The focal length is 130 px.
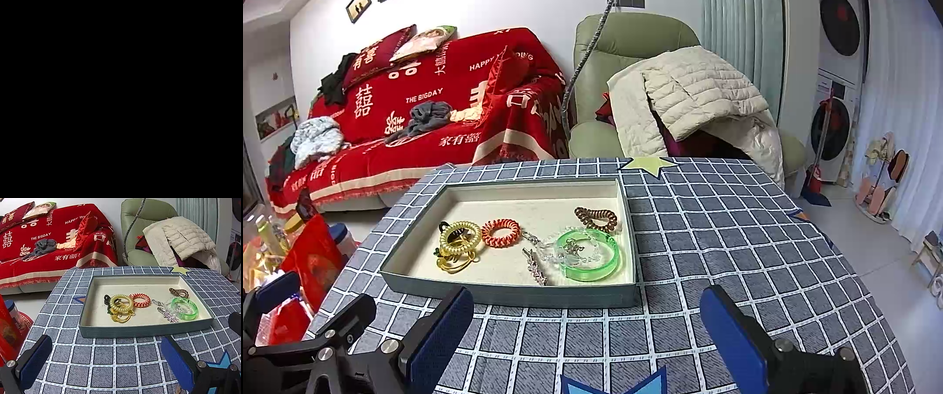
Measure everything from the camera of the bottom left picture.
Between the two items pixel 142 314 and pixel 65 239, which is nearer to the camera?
pixel 142 314

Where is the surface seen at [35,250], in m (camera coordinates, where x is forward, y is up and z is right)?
(1.156, 0.514, -0.927)

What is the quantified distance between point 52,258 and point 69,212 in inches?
30.08

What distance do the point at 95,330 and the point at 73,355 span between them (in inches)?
2.51

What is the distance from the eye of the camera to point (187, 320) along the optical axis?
0.911 feet

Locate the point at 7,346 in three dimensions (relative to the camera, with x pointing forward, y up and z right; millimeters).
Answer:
(272, -160, -350)

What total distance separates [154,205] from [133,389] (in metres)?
1.566

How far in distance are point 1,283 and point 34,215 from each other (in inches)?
37.61

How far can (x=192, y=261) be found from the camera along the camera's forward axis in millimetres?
740

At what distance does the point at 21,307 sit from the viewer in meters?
1.123

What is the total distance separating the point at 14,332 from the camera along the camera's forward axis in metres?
0.395

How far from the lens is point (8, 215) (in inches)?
43.08

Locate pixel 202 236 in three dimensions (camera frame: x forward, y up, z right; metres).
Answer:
(0.725, 0.422, 0.594)

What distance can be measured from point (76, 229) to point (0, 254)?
1323 millimetres

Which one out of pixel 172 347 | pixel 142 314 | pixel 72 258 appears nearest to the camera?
pixel 172 347

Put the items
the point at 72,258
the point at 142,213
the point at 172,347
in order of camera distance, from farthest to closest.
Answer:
the point at 142,213, the point at 72,258, the point at 172,347

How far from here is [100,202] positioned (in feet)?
4.683

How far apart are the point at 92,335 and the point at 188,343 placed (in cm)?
19.2

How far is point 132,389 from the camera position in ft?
0.526

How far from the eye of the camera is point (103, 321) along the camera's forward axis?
0.278 metres

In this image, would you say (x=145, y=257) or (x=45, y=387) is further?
(x=145, y=257)

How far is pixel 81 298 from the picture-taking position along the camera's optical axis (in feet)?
1.162

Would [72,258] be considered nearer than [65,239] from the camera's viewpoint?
Yes
